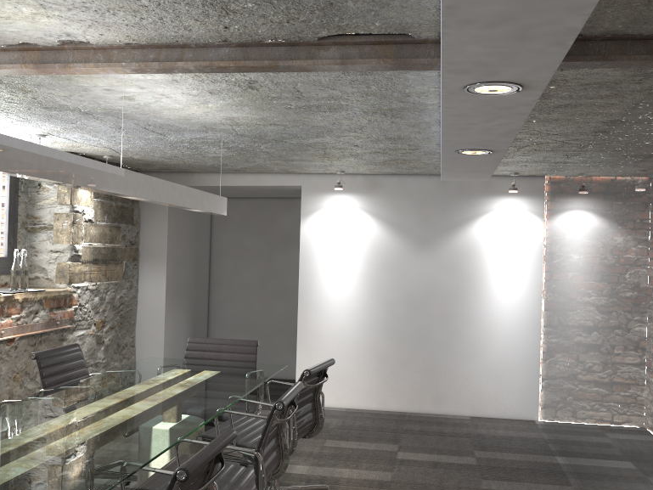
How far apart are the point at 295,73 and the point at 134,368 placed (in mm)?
2083

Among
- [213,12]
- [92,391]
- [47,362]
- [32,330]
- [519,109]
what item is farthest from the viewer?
[32,330]

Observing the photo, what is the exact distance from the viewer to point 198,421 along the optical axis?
3026 millimetres

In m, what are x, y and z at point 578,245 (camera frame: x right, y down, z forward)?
(1.64, 0.01, 4.94)

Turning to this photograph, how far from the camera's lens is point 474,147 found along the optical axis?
163 inches

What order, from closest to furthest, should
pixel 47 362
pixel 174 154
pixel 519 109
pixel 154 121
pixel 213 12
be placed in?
pixel 213 12, pixel 519 109, pixel 47 362, pixel 154 121, pixel 174 154

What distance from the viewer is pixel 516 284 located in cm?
669

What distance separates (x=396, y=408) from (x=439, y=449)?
1.32 meters

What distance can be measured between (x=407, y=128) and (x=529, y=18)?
2487 millimetres

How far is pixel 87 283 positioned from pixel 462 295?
10.6 ft

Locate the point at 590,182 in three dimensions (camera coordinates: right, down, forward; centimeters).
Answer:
(160, -38, 461)

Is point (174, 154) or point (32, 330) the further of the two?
point (174, 154)

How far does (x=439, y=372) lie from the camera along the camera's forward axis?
267 inches

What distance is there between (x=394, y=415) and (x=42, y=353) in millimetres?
3520

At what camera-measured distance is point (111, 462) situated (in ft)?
7.90

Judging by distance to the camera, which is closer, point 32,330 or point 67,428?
point 67,428

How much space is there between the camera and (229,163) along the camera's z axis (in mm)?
6379

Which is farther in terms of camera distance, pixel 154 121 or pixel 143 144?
pixel 143 144

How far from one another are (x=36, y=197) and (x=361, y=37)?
4096 mm

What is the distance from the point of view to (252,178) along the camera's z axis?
706 centimetres

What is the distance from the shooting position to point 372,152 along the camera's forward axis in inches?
215

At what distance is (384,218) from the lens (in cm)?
687

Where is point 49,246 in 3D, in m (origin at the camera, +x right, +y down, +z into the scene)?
(-2.18, 0.01, 5.89)
